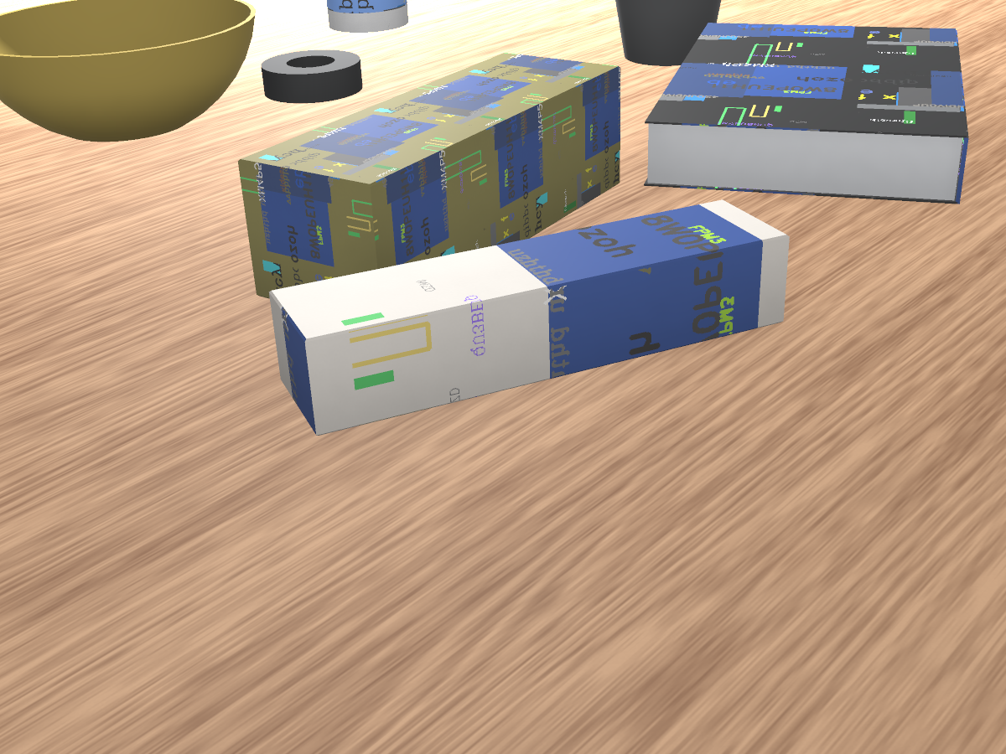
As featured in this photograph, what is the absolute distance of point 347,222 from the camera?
500 millimetres

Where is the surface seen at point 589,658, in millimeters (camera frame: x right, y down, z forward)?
(23, 74, 332)

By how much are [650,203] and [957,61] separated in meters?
0.23

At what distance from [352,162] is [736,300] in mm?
162

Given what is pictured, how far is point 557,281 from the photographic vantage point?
456 millimetres

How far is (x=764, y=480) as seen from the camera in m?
0.40

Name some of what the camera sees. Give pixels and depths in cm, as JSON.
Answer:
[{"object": "bowl", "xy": [123, 78], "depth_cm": 70.3}, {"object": "box", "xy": [434, 171], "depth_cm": 51.8}]

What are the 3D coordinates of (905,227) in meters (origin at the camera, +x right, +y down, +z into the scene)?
(0.188, -0.070, 0.591)

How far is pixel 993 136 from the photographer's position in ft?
2.31

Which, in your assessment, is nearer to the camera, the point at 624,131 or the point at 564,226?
the point at 564,226

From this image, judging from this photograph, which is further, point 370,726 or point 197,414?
point 197,414

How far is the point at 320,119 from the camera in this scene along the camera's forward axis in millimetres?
786

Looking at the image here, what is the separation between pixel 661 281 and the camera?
1.548 ft

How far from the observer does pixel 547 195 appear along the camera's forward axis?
600 mm

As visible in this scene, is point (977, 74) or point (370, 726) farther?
point (977, 74)

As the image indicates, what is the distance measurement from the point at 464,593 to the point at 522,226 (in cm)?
26.4

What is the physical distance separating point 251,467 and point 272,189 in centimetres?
14.1

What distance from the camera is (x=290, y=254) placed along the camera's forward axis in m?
0.53
